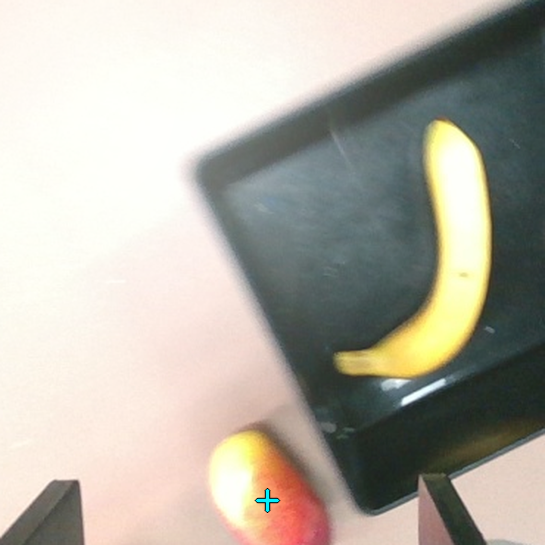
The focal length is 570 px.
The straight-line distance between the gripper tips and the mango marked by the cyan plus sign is 25.1 centimeters.
